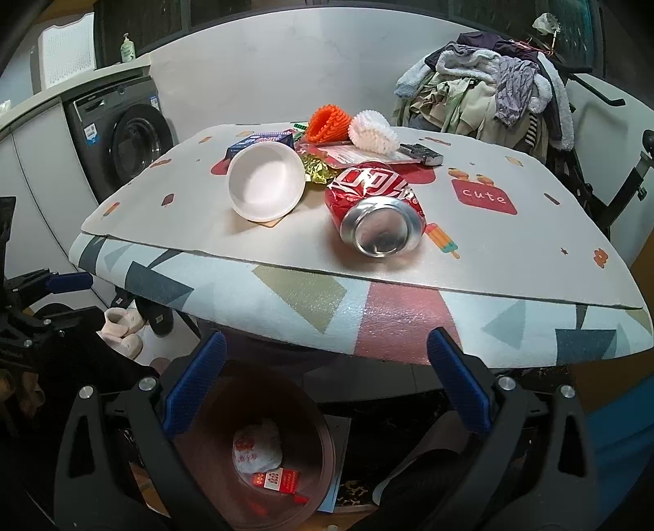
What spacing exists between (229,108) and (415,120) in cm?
91.3

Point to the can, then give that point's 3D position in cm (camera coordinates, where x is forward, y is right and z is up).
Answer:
(376, 204), at (18.3, 3.7, 4.3)

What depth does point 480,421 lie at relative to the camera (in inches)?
2.19

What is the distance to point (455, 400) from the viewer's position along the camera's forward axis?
77 millimetres

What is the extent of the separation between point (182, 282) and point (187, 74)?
4.343 ft

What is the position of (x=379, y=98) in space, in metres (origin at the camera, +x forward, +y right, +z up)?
(1.043, 0.262, 0.813)

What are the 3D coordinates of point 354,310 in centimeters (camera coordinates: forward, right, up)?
(18.7, 2.1, -3.7)

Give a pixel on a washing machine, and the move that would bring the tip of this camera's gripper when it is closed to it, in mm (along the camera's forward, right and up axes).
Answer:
[131, 143], offset (732, -977, 626)

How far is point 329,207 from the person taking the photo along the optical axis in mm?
219

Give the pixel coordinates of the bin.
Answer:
(285,400)

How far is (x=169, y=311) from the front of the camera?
746mm

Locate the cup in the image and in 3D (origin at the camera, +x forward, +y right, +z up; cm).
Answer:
(266, 184), at (25.4, -6.5, 8.3)

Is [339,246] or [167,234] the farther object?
[167,234]

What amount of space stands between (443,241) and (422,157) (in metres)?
0.18

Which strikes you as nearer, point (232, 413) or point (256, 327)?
point (256, 327)

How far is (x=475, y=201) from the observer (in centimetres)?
28.4

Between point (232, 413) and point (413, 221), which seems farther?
point (232, 413)

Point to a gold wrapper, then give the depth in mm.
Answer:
(316, 169), 293 mm

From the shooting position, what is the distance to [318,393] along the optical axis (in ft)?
1.92

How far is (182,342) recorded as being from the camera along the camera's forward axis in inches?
27.11

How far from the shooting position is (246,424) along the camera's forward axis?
41.8 cm

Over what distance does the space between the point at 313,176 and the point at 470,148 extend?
1.303ft
